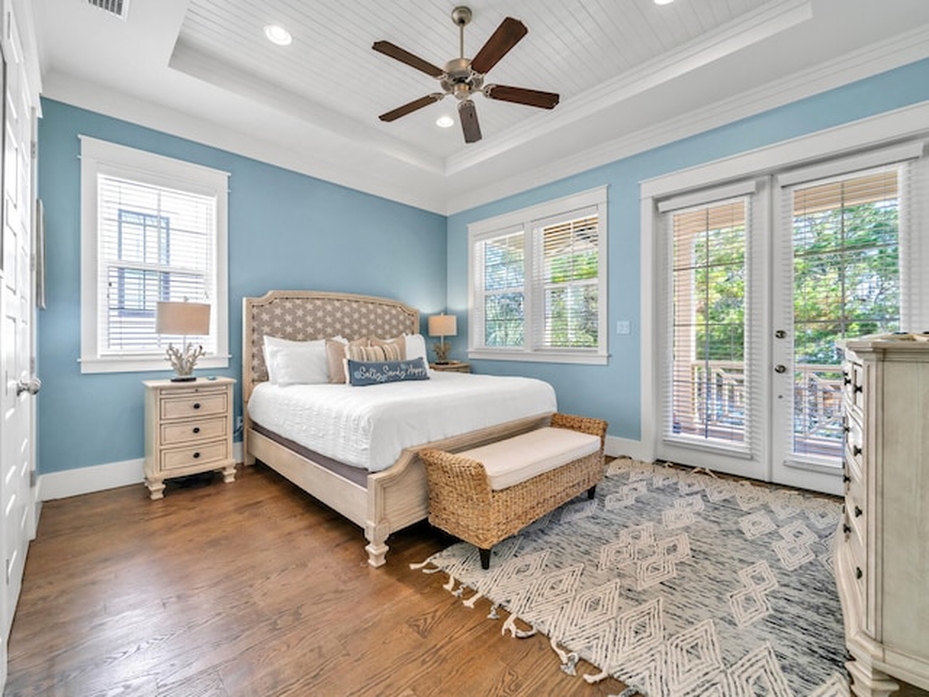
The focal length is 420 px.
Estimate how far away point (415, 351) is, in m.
4.027
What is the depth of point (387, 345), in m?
3.863
